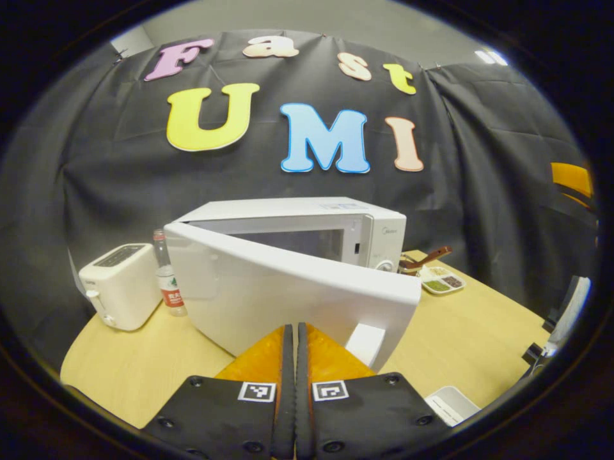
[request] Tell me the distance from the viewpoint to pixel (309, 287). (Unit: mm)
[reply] About 144 millimetres
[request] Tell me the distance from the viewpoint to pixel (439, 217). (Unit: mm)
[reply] About 895 millimetres
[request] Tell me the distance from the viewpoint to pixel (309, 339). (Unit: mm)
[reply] About 113 millimetres
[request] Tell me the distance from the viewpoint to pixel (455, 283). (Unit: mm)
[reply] About 523 millimetres
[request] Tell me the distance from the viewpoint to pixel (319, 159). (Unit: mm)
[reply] About 719 millimetres
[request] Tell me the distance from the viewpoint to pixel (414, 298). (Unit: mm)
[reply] About 110 millimetres
